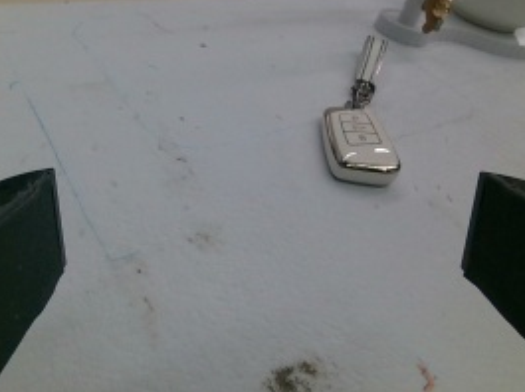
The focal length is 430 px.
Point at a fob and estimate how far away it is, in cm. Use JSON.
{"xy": [363, 163], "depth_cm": 24.6}
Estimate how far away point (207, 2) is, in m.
0.420
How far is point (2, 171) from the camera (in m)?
0.209
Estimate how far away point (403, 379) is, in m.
0.168
